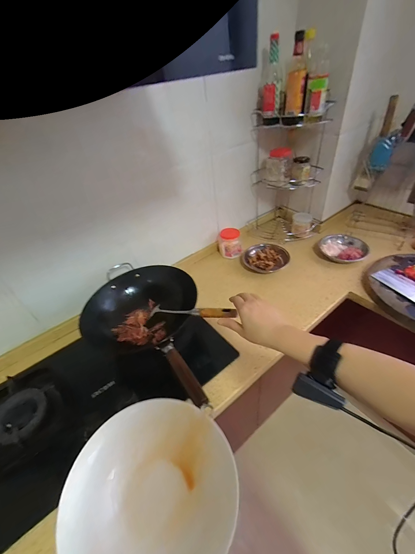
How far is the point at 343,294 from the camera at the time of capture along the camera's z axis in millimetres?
910

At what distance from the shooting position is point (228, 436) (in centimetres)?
110.9

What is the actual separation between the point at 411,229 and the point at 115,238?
134.0cm

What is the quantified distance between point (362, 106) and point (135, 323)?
1.302 meters

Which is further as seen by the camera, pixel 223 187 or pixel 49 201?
pixel 223 187

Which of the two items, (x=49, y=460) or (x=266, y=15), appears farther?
(x=266, y=15)

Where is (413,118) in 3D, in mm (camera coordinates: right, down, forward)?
(799, -616, 942)

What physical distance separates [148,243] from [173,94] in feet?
1.736

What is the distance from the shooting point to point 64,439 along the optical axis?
2.121ft

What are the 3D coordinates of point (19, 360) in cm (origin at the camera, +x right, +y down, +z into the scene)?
(-63.8, 28.3, 82.7)

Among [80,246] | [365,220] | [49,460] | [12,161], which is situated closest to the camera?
[49,460]

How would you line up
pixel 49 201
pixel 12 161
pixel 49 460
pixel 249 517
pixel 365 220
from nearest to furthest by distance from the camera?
pixel 49 460 < pixel 12 161 < pixel 49 201 < pixel 249 517 < pixel 365 220

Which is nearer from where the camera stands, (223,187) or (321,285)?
(321,285)

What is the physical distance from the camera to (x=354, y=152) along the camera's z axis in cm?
118.7

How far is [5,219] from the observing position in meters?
0.738

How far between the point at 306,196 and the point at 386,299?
613 mm

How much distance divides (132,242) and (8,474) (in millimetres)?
767

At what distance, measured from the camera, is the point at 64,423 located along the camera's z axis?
2.169 ft

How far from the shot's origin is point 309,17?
0.876 m

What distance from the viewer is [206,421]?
0.320 m

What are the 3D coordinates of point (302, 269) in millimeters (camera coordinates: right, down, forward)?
(412, -33, 1053)

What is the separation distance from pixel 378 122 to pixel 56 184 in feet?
4.260

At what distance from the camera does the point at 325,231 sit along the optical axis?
1.255m
